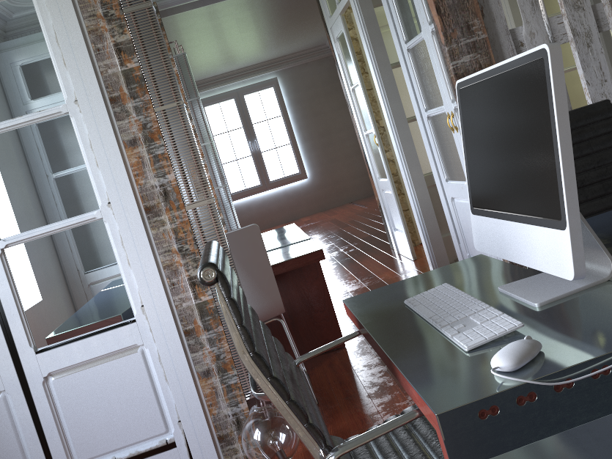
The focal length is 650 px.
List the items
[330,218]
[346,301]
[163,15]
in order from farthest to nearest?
[330,218]
[163,15]
[346,301]

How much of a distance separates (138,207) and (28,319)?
1.99 ft

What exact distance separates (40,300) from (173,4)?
156 inches

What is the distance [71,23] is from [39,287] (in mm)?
1032

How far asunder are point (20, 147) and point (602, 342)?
2.21m

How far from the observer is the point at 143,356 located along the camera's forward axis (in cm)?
263

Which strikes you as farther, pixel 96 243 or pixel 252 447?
pixel 96 243

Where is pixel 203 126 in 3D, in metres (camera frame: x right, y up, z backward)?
(-0.89, 0.90, -5.61)

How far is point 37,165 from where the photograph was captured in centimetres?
252

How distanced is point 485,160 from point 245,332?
26.7 inches

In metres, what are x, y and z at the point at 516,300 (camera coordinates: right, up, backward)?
(0.44, -0.15, -1.36)

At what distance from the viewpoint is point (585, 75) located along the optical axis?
2.63 m

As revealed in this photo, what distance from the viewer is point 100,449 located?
2641 mm

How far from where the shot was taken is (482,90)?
1.41 meters

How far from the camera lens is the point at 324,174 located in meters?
12.3

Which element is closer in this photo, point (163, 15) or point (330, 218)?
point (163, 15)

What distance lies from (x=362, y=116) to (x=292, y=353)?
2670 millimetres

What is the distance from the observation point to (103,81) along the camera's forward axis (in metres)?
2.51

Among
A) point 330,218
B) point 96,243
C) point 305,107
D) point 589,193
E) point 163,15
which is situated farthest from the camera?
point 305,107

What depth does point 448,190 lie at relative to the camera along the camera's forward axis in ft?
13.1

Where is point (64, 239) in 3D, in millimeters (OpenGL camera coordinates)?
(-947, -37, -2559)

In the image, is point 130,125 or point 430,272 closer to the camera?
point 430,272

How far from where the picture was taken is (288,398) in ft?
3.81
